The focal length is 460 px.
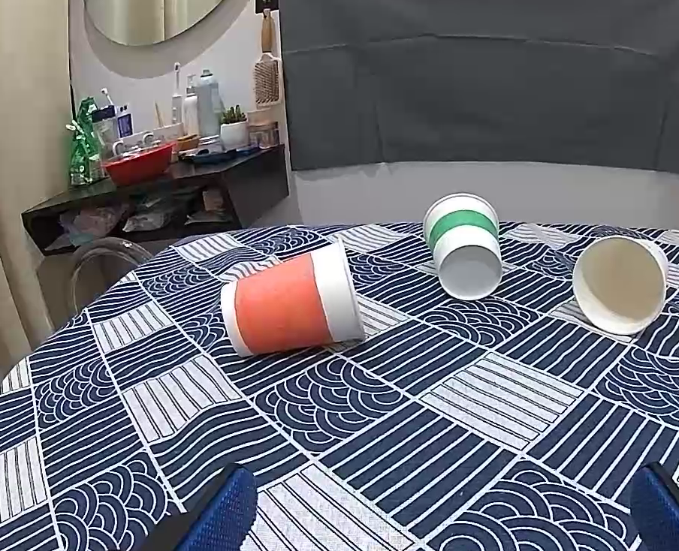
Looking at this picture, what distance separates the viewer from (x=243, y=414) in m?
0.265

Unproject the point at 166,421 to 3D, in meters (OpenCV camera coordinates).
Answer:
(-0.112, 0.086, 0.267)

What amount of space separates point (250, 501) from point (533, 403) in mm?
191

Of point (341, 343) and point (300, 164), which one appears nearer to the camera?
point (341, 343)

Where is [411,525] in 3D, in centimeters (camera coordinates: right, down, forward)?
(2.8, 10.8, 17.7)

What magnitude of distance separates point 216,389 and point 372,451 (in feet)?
0.393

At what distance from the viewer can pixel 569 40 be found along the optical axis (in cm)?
87.9

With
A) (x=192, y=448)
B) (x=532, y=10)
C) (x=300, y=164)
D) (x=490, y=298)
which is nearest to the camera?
(x=192, y=448)

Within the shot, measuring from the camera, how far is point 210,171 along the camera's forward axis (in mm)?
884

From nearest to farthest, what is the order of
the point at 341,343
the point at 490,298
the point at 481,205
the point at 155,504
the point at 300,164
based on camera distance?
the point at 155,504, the point at 341,343, the point at 490,298, the point at 481,205, the point at 300,164

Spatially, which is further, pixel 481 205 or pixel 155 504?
pixel 481 205

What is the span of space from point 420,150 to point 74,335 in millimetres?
871

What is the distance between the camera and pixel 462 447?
219 millimetres

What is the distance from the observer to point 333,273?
11.69 inches

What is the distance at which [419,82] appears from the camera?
1.001 metres

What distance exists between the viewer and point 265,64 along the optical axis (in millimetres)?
1054

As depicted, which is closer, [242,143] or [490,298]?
[490,298]

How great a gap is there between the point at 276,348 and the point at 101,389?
0.143 meters

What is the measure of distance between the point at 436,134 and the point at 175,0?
0.792 metres

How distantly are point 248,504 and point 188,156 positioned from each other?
3.481 ft

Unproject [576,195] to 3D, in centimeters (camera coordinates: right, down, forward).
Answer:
(56.3, -21.0, 101.1)

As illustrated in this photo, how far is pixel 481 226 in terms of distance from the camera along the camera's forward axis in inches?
14.86

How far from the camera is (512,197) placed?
1050 millimetres
